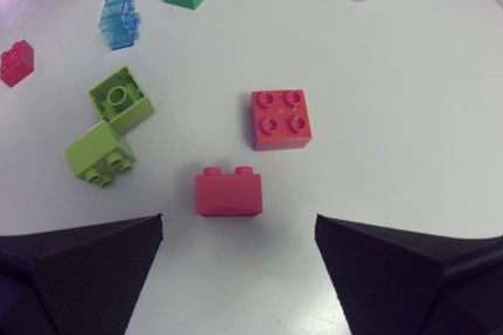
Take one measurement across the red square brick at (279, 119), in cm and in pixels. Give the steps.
Physical size ≈ 3.4 cm
Opposite edges: (250, 121), (309, 118)
Apparent size = √((309 − 250)² + (121 − 118)²) = 59 px
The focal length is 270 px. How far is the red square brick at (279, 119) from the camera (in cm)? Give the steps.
Distance from the camera = focal length × physical size / apparent size = 270 × 3.4 / 59 = 15.6 cm
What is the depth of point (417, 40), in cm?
19.8
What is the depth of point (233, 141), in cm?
16.6
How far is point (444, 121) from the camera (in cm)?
17.6
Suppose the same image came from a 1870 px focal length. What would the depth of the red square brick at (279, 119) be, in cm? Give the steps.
Distance from the camera = focal length × physical size / apparent size = 1870 × 3.4 / 59 = 107.8 cm
